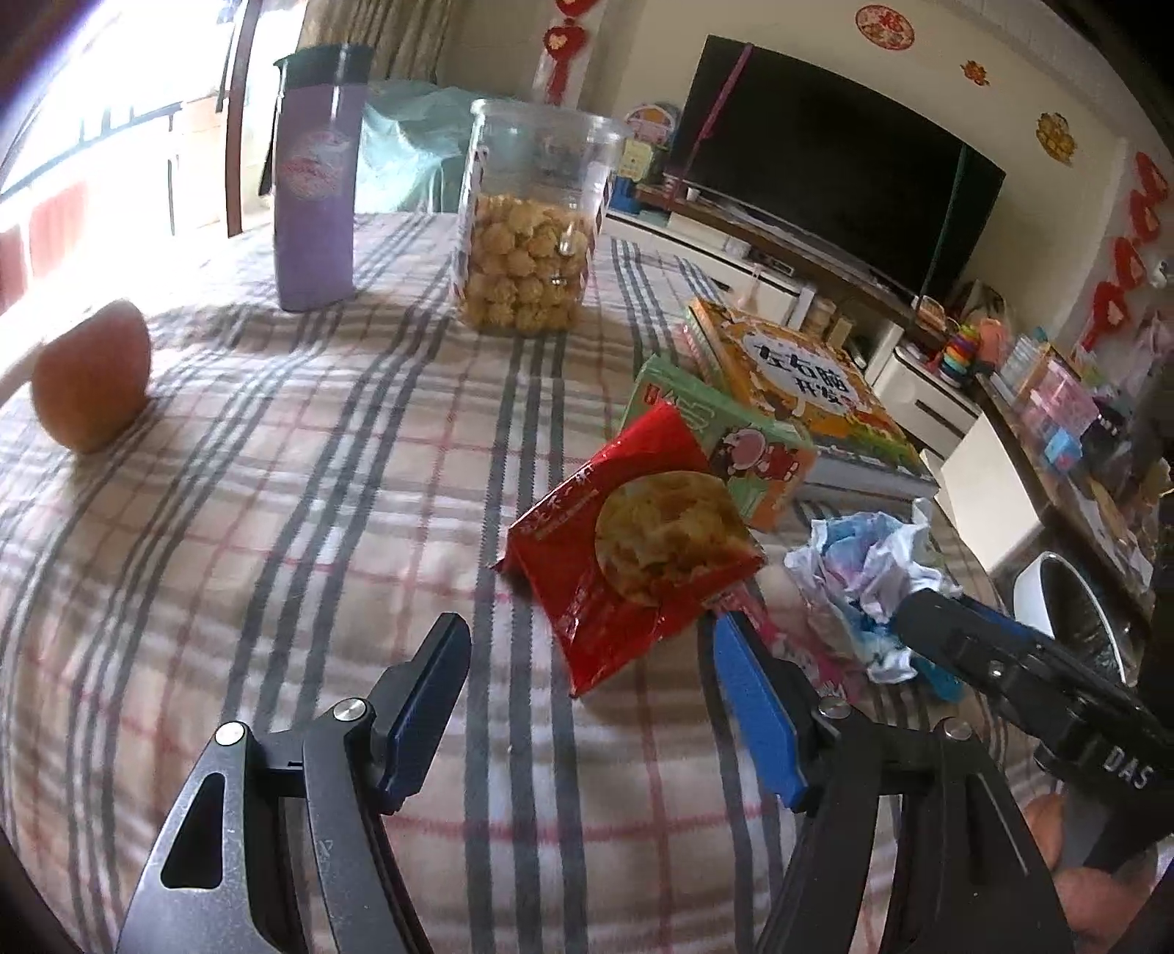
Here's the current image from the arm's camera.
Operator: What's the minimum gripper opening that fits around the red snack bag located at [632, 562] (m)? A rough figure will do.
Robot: 0.06 m.
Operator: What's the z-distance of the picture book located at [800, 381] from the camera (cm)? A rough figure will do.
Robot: 27 cm.
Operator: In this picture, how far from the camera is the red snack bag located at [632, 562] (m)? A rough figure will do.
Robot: 0.13 m.
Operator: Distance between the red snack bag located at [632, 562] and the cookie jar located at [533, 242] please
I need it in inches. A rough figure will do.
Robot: 8 in.
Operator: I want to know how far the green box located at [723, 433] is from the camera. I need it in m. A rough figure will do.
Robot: 0.18 m.
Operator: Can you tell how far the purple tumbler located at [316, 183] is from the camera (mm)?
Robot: 190 mm.
